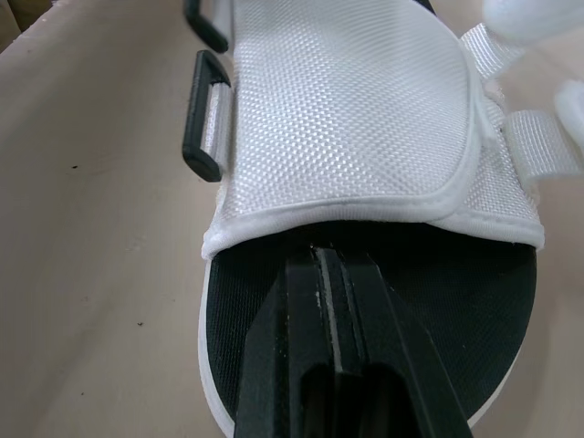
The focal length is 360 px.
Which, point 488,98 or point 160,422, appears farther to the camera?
point 488,98

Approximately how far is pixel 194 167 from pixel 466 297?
0.081m

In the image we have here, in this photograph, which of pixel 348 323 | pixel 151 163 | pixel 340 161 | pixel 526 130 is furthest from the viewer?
pixel 151 163

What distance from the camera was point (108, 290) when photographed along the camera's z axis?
0.108 meters

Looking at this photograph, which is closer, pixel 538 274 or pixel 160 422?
pixel 160 422

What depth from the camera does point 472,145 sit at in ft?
0.332

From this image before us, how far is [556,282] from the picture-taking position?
0.394 ft

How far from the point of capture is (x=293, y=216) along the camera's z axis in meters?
0.083

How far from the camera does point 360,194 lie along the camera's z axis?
0.270 ft

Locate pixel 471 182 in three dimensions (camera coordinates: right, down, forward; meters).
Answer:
(0.049, -0.011, 0.098)

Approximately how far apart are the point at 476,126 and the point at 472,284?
0.047 meters

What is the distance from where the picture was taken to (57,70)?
0.169 meters

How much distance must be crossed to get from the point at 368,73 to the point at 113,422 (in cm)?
11.3

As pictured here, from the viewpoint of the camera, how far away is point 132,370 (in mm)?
95

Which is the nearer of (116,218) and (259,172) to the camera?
(259,172)

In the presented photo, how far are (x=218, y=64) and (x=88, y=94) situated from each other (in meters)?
0.096

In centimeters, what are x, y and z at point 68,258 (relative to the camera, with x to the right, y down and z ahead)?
(-7.2, 1.2, 11.3)

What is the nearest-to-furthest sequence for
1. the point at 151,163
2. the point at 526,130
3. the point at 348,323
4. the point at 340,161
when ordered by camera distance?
the point at 348,323, the point at 340,161, the point at 526,130, the point at 151,163

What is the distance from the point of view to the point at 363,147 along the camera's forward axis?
8.7 centimetres

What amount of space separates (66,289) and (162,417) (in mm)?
49

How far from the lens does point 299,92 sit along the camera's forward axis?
0.094m

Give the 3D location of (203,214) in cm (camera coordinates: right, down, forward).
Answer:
(-3.2, -0.3, 12.6)

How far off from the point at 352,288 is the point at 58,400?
81 mm
